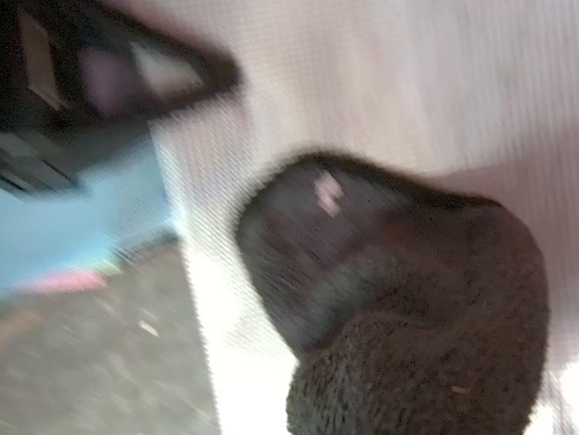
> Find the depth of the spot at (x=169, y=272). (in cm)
I'd estimate 25.3 centimetres.
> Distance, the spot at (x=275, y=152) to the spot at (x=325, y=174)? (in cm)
Close to 2.9 centimetres.
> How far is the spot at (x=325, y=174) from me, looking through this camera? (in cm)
Looks like 20.3 centimetres.
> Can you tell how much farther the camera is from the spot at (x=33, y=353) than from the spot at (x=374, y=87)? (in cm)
Something like 10.6 centimetres.
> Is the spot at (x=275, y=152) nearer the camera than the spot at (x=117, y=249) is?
yes
